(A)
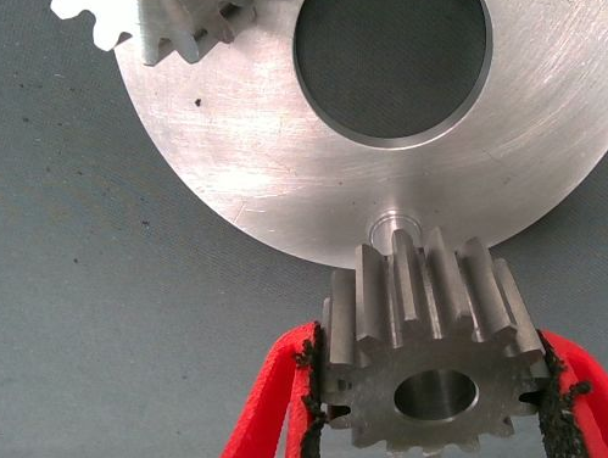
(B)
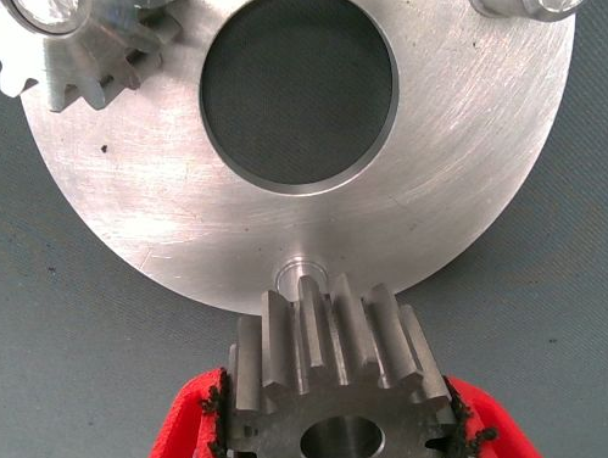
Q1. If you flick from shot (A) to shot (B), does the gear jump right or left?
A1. left

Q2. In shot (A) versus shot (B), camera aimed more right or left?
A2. left

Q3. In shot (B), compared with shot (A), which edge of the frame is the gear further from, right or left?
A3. right

